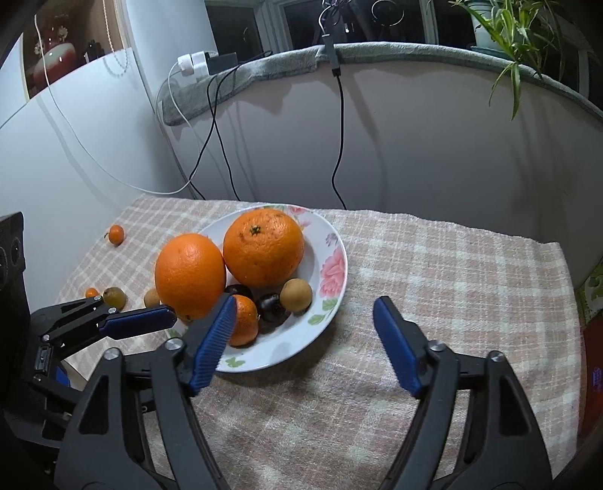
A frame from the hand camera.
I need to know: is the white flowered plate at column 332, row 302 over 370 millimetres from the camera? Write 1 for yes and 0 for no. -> 0
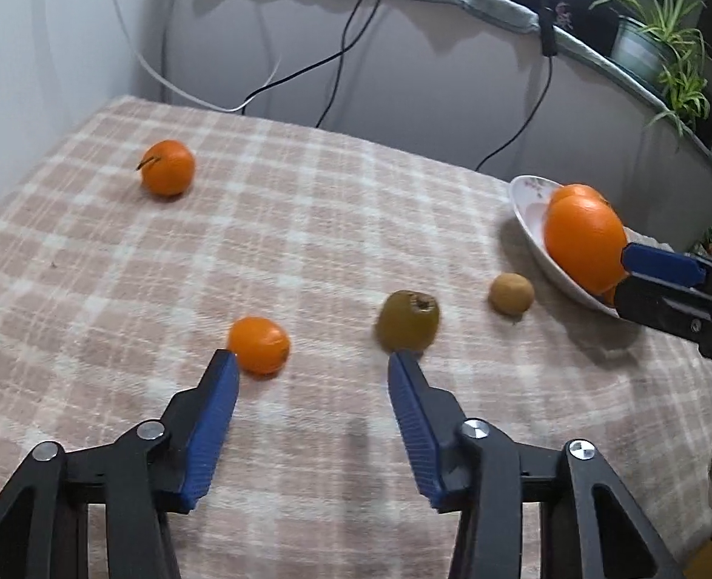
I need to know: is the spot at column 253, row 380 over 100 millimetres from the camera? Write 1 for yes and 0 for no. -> 1
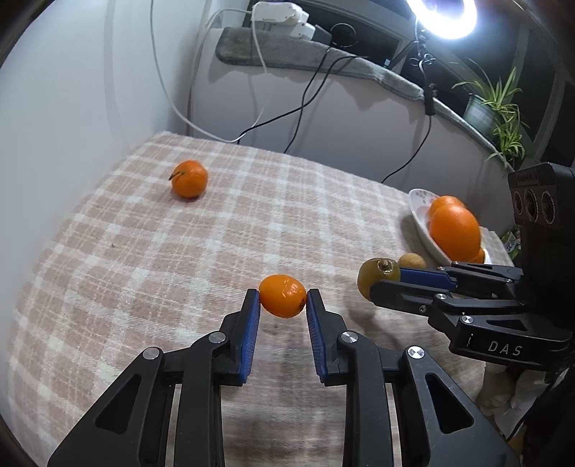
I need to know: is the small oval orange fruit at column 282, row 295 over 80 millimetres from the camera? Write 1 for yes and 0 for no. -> 1
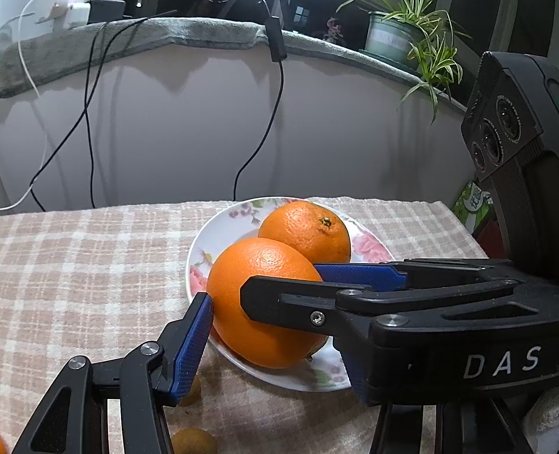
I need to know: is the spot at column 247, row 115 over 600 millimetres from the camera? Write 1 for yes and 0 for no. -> 0
